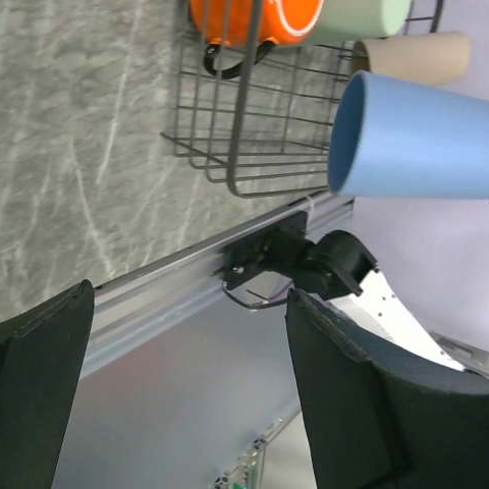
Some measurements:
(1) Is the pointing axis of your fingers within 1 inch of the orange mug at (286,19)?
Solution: No.
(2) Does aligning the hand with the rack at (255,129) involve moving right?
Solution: Yes.
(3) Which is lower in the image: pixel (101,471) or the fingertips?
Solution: Pixel (101,471).
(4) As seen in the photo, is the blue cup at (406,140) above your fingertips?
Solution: Yes.
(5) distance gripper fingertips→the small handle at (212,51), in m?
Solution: 0.295 metres.
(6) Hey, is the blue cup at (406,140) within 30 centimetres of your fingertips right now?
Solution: Yes.
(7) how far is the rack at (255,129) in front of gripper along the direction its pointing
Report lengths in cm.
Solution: 35.7 centimetres.
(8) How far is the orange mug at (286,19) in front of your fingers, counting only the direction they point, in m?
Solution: 0.259 metres.
